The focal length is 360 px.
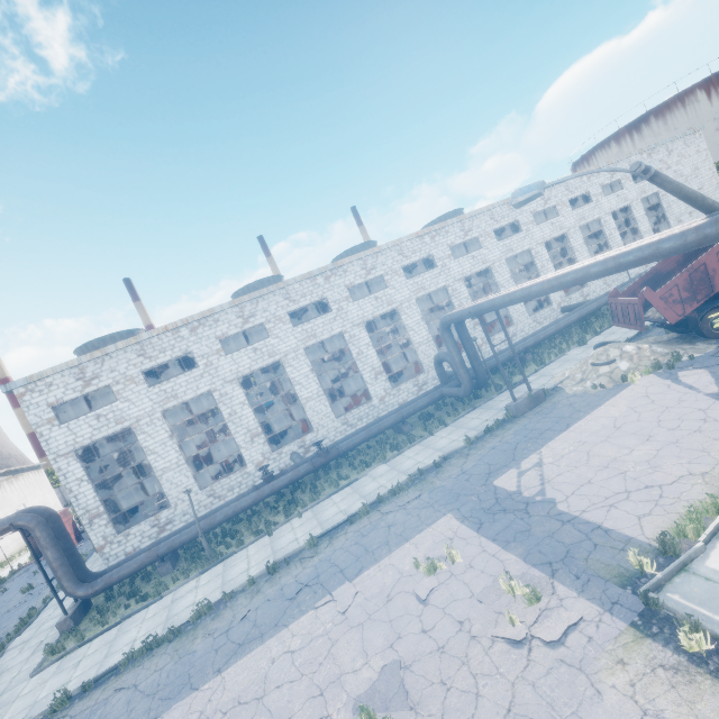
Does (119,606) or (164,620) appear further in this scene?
(119,606)

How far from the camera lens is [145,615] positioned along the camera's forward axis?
1350cm

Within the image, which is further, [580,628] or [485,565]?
[485,565]

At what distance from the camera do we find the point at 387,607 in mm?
8672

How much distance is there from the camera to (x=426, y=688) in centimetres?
644

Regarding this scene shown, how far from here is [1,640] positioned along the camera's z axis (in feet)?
56.5

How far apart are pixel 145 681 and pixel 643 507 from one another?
1365 cm

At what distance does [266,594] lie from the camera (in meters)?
11.3

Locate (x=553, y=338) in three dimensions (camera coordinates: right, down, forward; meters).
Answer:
(14.16, -1.52, 26.27)

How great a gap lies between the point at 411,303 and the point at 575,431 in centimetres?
1548

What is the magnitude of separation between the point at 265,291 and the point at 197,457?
64.4 feet

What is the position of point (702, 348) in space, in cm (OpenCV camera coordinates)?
(1370, -43, 1435)

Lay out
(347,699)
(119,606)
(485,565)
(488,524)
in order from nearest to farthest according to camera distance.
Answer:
(347,699), (485,565), (488,524), (119,606)

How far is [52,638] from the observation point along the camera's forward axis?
15.0 metres

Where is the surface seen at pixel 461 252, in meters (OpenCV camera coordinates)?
(13.99, -14.76, 49.47)

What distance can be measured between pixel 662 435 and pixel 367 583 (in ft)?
30.8

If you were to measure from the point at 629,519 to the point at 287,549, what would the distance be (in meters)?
11.0

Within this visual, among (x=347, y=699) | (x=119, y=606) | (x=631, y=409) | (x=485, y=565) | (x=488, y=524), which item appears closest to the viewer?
(x=347, y=699)

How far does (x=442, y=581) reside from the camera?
870 cm

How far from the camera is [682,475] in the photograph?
8578 mm

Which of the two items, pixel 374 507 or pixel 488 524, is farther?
pixel 374 507

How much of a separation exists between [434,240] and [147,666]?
89.0 ft

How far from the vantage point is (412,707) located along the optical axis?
6230 millimetres
